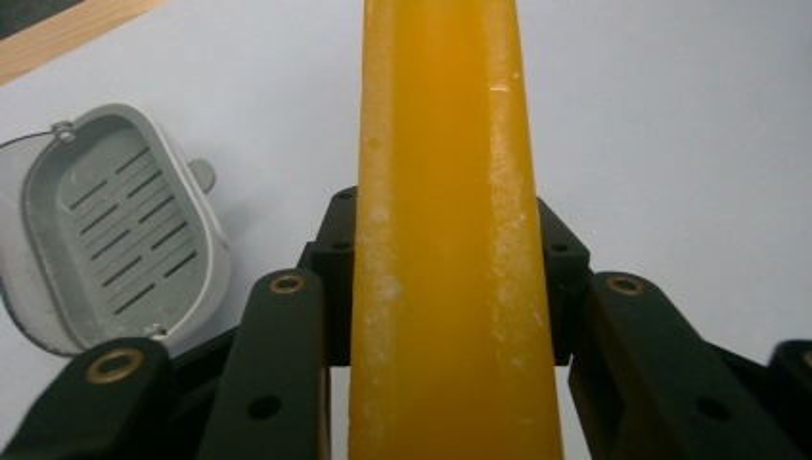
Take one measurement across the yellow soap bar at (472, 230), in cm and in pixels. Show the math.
Actual size ~ 3.3 cm
Opposite edges: (357, 230), (539, 230)
Size in pixels = 539 - 357 = 182 px
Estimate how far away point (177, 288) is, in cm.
19.4
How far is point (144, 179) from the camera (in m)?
0.211
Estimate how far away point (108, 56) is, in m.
0.278
